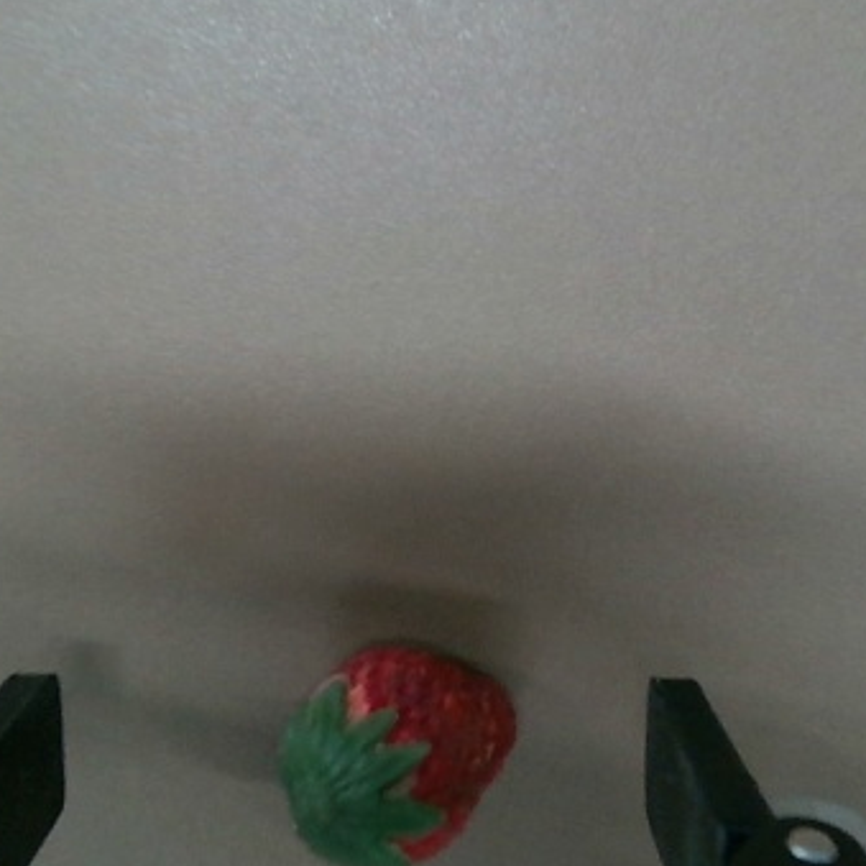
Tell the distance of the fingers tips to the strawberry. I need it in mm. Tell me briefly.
Distance from the fingertips to the strawberry: 17mm.
